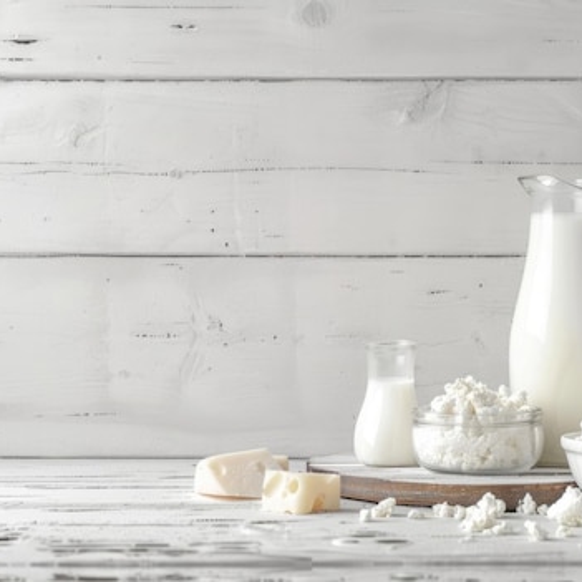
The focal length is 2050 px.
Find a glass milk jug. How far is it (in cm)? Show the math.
Location: (569, 305)
Endpoints: (559, 465), (579, 179)
Apparent size = sqrt((579 - 559)**2 + (465 - 179)**2) = 287 px
Real size ~ 26.6 cm
Distance = focal length * real size / apparent size = 2050 * 26.6 / 287 = 190.0 cm
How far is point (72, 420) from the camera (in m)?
2.19
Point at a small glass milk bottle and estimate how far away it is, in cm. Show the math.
Location: (387, 405)
Endpoints: (382, 465), (393, 342)
Apparent size = sqrt((393 - 382)**2 + (465 - 342)**2) = 123 px
Real size ~ 11.6 cm
Distance = focal length * real size / apparent size = 2050 * 11.6 / 123 = 193.3 cm
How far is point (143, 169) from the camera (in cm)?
217.8
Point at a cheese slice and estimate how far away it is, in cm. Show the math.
Location: (236, 473)
Endpoints: (193, 483), (289, 461)
Apparent size = sqrt((289 - 193)**2 + (483 - 461)**2) = 98 px
Real size ~ 9.0 cm
Distance = focal length * real size / apparent size = 2050 * 9.0 / 98 = 188.3 cm
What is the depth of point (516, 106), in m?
2.16
